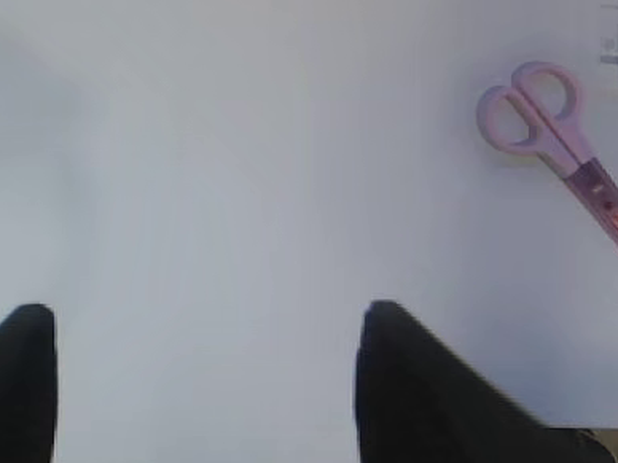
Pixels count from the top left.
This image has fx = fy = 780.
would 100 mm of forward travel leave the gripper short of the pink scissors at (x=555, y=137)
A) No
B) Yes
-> B
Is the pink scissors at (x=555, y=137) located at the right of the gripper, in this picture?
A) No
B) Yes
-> B
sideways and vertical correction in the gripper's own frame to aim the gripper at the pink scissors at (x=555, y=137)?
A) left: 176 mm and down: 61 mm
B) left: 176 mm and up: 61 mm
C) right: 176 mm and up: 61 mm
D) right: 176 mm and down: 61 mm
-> D
